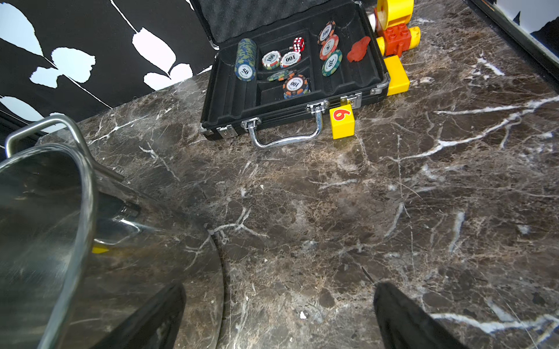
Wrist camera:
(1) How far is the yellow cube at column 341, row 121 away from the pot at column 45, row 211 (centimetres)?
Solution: Somewhere around 35.5 centimetres.
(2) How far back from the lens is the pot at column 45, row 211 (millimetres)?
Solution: The camera is 217 millimetres from the pot at column 45, row 211.
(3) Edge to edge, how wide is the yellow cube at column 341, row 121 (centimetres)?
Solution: About 2.8 centimetres, judging by the image.
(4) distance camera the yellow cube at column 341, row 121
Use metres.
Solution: Maybe 0.245 metres.
